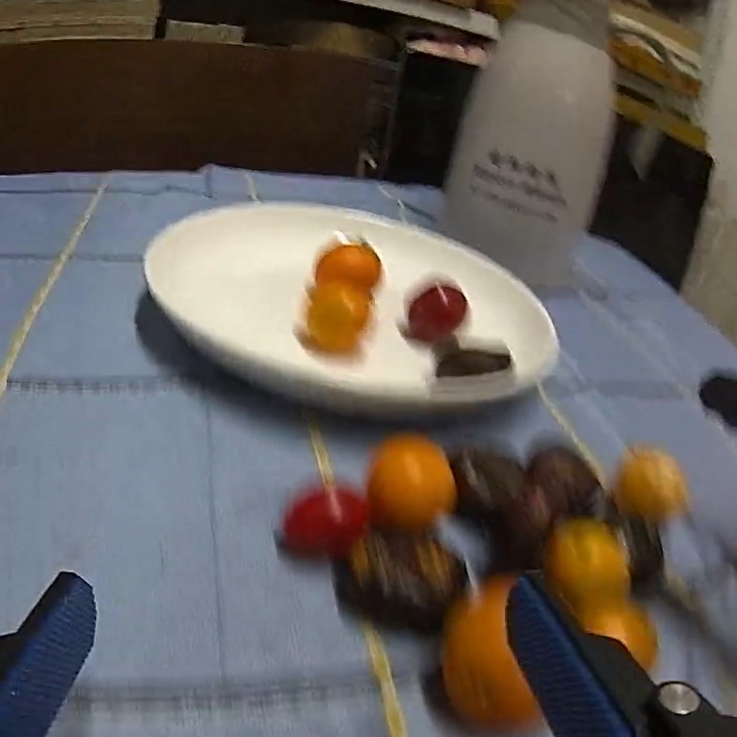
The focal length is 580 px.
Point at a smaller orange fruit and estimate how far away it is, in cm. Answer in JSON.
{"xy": [409, 484], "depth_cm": 21.5}
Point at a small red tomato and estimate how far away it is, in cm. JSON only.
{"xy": [325, 519], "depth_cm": 20.4}
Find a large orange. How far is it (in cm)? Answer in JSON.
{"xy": [487, 688], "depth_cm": 15.1}
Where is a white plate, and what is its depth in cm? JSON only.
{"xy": [226, 273], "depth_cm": 38.1}
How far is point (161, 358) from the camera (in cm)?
30.7
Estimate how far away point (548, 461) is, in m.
0.256
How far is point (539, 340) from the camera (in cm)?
33.3
